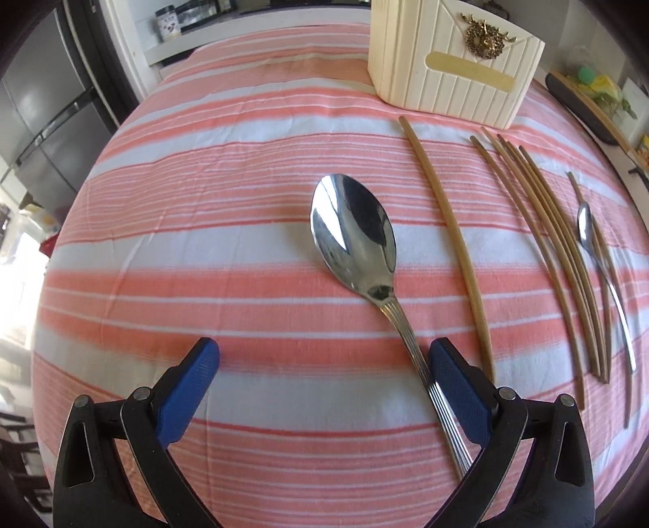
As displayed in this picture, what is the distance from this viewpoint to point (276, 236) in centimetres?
13.6

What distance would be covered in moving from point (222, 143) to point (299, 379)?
0.180 metres

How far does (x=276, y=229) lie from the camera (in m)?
0.138

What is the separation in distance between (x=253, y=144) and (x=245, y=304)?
0.409 ft

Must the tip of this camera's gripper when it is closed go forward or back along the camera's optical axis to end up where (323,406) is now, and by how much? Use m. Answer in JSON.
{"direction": "back", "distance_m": 0.031}

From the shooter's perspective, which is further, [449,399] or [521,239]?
[521,239]

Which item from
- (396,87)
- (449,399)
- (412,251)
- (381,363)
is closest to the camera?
(449,399)

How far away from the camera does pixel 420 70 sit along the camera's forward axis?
152mm

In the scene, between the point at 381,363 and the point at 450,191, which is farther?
the point at 450,191

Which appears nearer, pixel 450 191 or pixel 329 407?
pixel 329 407

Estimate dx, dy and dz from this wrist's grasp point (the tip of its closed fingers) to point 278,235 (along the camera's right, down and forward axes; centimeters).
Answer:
(-2.4, -5.3, 0.6)

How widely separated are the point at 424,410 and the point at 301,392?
0.058 metres

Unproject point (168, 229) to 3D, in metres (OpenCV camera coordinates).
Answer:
(-0.101, -0.026, 0.141)

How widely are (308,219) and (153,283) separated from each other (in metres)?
0.101

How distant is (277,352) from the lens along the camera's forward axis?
11.0 centimetres

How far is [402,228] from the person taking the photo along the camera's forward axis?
13.6 cm

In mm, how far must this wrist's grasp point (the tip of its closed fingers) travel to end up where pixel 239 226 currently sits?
77

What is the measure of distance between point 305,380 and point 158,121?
303mm

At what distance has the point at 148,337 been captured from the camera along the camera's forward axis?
0.369ft

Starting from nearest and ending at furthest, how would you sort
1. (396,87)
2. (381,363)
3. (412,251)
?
(381,363), (412,251), (396,87)

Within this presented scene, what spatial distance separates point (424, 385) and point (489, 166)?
17.6 cm

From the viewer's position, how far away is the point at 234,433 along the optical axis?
0.306 ft

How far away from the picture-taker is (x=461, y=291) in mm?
120

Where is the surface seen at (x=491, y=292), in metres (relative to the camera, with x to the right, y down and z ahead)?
(0.096, 0.013, 0.118)

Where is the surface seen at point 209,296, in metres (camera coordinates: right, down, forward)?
(-0.059, 0.014, 0.122)

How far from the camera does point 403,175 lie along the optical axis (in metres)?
0.153

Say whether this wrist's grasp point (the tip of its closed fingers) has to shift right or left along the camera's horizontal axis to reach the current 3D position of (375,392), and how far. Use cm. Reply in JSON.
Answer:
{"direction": "right", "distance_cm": 2.4}
